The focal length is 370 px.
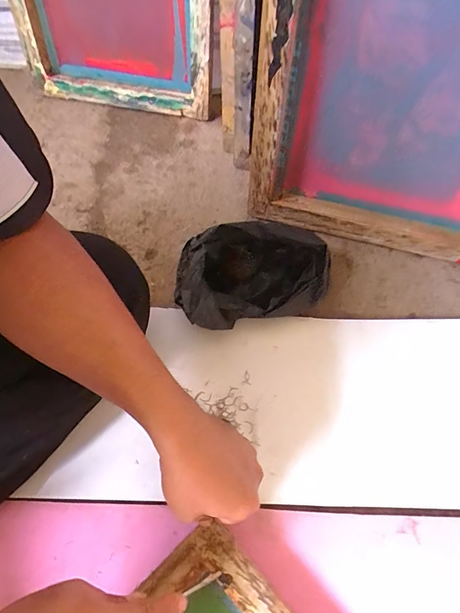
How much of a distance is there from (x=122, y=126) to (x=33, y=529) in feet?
2.094

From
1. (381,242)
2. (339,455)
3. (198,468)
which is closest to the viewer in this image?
(198,468)

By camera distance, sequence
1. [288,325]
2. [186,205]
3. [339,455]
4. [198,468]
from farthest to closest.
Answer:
1. [186,205]
2. [288,325]
3. [339,455]
4. [198,468]

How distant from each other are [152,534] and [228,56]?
2.022 feet

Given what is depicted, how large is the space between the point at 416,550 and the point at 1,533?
437mm

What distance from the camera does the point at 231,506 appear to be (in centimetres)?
31.6

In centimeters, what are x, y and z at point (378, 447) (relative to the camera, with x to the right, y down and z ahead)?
(19.0, 18.0, 47.5)

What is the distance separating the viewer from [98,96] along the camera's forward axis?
693 millimetres

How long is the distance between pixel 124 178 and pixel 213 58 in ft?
0.837

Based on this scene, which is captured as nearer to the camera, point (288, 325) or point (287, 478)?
point (287, 478)

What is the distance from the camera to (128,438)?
1.448ft

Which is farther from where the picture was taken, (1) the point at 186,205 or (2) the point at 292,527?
(1) the point at 186,205

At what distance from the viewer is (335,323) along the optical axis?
1.663ft

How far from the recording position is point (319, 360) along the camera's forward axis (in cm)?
49.2

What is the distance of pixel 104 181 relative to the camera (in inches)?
25.05

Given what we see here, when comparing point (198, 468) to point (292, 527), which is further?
point (292, 527)

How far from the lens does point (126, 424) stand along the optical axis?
44.5cm

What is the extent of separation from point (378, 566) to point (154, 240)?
0.505 m

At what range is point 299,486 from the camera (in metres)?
0.427

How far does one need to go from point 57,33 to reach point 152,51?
0.559 ft

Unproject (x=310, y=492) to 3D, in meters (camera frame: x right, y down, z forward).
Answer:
(0.093, 0.215, 0.428)

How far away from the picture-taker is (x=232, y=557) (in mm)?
365

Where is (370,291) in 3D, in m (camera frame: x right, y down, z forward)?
(0.204, -0.022, 0.537)
